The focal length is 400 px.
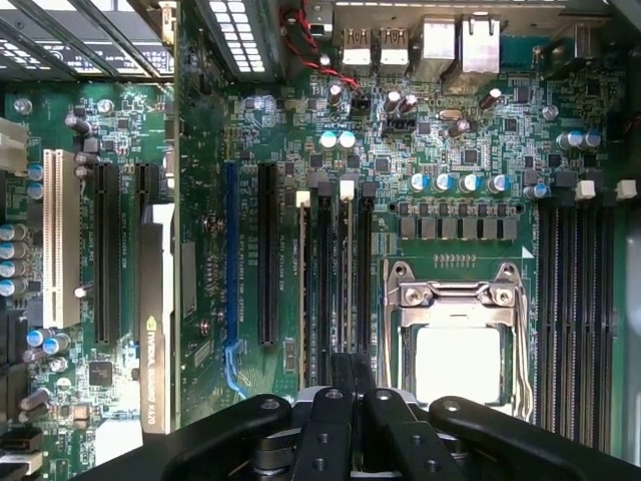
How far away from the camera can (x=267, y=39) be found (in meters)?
0.160

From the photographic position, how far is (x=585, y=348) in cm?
20.2

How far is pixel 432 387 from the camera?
0.197 metres

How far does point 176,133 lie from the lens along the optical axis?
130mm

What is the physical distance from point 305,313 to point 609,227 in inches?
6.42

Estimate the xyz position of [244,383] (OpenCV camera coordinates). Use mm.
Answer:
(-39, 72, 204)

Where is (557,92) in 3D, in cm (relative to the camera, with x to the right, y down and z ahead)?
(12.4, -8.0, 20.4)

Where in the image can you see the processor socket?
(457, 352)

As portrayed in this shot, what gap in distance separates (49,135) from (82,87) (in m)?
0.030

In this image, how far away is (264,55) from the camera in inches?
6.79

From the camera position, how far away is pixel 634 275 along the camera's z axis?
7.96 inches

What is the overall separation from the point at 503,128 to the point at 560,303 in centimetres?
9.5

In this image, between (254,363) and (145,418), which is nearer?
(145,418)

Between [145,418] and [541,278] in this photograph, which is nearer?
[145,418]

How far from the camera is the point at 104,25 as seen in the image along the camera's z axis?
15.1cm

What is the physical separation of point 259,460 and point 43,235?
0.523 feet

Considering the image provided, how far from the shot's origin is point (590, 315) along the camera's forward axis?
0.202 meters

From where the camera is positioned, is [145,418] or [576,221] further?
[576,221]
